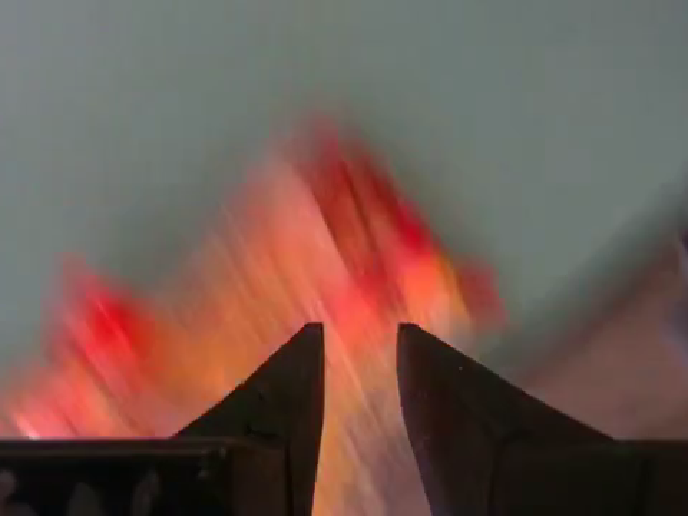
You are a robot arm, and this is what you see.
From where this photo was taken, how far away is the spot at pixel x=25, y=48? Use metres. 0.145 m
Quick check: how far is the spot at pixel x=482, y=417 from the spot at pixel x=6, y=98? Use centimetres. 17.8 cm
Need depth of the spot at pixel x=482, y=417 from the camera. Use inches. 2.5 in
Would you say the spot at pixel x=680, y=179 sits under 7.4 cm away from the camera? no
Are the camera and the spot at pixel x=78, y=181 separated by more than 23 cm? no
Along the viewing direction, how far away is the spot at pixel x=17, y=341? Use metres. 0.202 m
